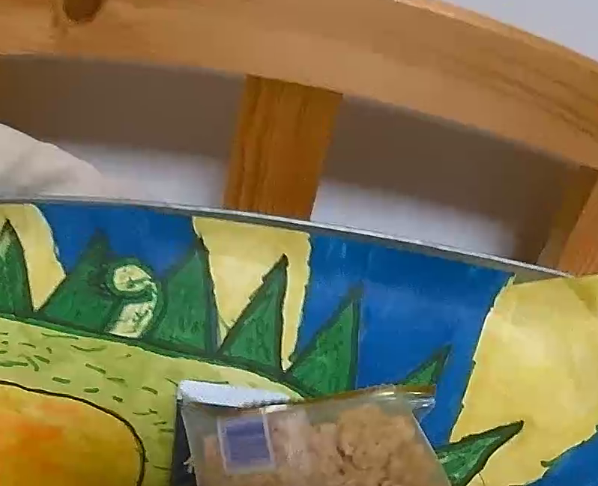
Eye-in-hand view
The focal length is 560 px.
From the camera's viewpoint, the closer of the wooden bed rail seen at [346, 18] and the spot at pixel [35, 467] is the spot at pixel [35, 467].
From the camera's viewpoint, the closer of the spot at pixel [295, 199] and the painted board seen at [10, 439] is the painted board seen at [10, 439].
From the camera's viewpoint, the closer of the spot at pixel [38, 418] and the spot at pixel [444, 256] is the spot at pixel [38, 418].
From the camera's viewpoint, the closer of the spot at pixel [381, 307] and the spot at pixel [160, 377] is the spot at pixel [160, 377].
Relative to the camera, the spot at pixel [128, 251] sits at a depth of 25.1 cm.
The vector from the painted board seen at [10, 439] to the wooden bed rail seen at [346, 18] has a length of 22.9 cm.
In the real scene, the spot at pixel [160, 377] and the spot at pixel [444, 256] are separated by 14.0 cm, point to point.
